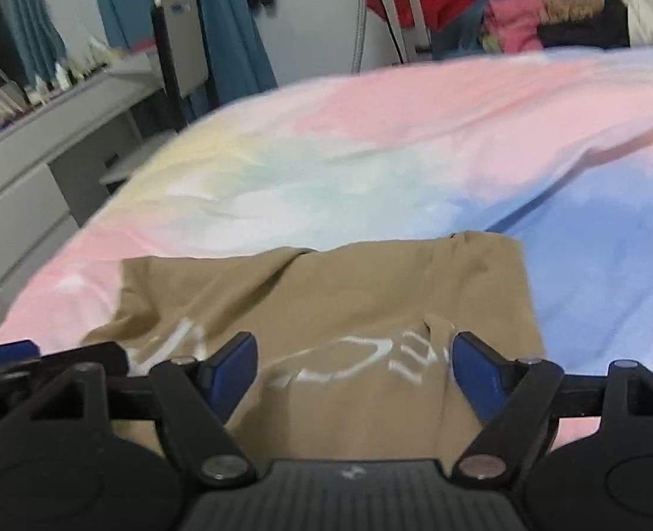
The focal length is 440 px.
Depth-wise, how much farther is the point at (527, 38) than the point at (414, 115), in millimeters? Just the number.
596
